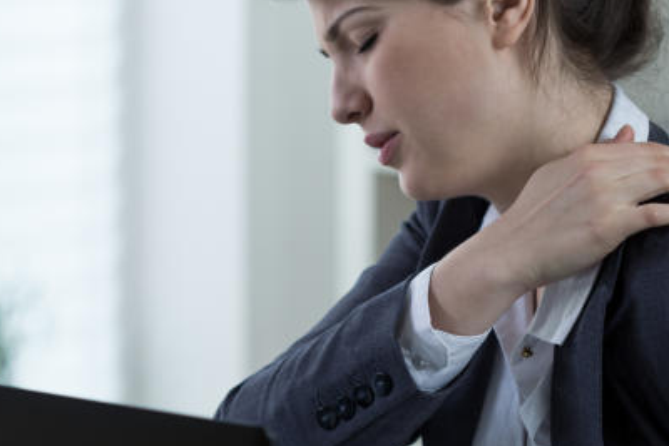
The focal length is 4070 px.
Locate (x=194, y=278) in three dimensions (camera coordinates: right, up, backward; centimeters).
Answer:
(-22, -9, -643)

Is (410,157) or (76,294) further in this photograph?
(76,294)

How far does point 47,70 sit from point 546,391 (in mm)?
3676

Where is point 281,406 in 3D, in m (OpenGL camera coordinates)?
(-0.04, -0.13, -2.90)

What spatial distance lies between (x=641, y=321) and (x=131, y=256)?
155 inches

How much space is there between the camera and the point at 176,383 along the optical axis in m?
6.49

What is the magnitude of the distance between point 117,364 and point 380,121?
12.5 ft

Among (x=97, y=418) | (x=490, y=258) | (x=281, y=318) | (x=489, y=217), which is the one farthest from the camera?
(x=281, y=318)

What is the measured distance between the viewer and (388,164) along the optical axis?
288 centimetres

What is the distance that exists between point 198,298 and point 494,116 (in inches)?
143

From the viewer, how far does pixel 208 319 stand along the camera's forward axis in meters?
6.39

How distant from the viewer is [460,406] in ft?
9.54

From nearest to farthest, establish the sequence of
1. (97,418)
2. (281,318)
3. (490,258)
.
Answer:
(97,418) → (490,258) → (281,318)

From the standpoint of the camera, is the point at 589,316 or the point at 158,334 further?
the point at 158,334

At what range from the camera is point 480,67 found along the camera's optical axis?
2.80 metres

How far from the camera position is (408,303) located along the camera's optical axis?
8.99 feet

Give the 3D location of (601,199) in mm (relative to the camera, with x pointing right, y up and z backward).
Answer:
(175, 15, -2666)

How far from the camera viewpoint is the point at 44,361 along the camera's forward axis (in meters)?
6.41

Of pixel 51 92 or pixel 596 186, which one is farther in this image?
pixel 51 92

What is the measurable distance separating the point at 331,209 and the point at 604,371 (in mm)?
3558

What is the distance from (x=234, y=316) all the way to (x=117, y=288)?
341 mm

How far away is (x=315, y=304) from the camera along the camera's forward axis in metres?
6.31

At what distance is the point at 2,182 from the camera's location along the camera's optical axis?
6.31 metres
